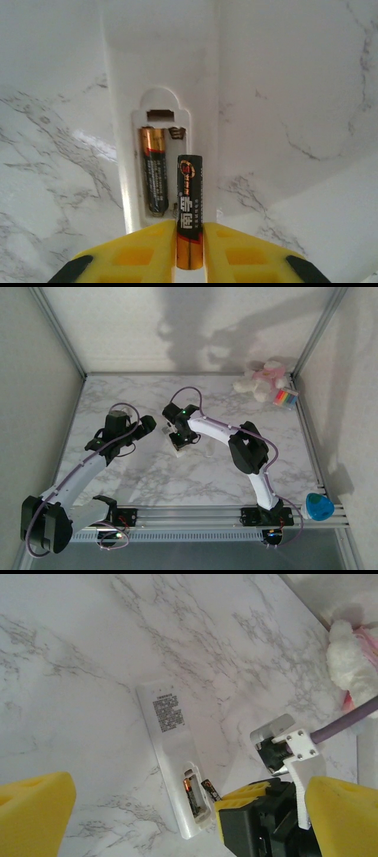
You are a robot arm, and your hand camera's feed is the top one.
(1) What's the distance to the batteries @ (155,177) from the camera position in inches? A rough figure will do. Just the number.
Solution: 4
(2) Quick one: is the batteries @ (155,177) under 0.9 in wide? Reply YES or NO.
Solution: YES
